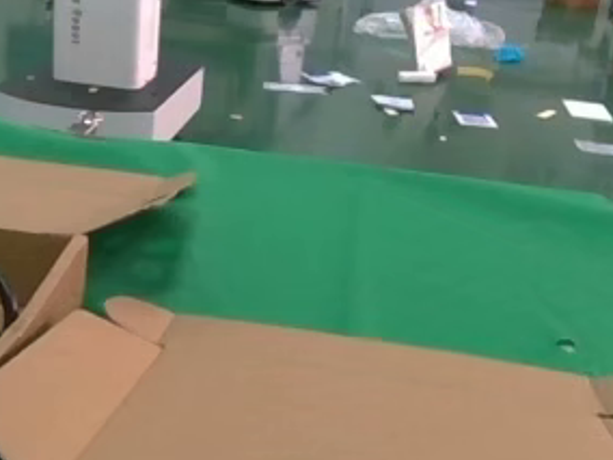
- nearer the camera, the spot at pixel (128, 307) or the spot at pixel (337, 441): the spot at pixel (337, 441)
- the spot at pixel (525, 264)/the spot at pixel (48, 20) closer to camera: the spot at pixel (525, 264)
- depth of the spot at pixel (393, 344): 0.491 m
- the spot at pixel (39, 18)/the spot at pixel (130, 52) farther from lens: the spot at pixel (39, 18)
